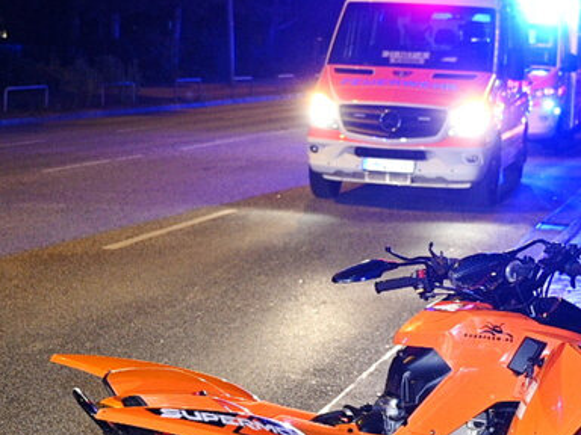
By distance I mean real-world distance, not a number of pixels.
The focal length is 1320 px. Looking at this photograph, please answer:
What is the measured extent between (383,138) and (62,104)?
2296 cm

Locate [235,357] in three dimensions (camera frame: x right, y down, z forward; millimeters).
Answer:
(-362, 923, 8679)

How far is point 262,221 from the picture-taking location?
1539 cm

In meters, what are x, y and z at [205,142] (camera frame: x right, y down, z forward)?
(-1.69, -1.48, 26.53)

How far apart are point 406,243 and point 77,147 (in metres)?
12.6

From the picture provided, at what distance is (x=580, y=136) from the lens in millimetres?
28854

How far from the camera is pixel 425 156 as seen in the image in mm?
16600

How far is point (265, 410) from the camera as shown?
4.48 metres

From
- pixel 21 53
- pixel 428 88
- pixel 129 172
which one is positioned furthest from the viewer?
pixel 21 53

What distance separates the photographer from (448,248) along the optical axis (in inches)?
537

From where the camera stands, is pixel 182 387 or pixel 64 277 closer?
pixel 182 387

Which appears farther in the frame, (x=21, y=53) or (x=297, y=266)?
(x=21, y=53)

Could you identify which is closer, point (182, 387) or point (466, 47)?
point (182, 387)

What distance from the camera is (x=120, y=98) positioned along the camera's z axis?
136ft

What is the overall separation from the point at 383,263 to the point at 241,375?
12.4 ft

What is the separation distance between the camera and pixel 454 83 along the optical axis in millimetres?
16876

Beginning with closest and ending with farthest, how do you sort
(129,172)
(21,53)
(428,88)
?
(428,88) < (129,172) < (21,53)

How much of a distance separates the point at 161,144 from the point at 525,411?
72.4ft

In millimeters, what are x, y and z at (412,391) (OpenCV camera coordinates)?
(425, 611, 4558)

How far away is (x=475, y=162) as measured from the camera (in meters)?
16.4

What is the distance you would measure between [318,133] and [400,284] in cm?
1234

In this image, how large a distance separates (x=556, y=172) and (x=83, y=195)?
26.0 feet

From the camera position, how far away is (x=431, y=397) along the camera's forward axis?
440 cm
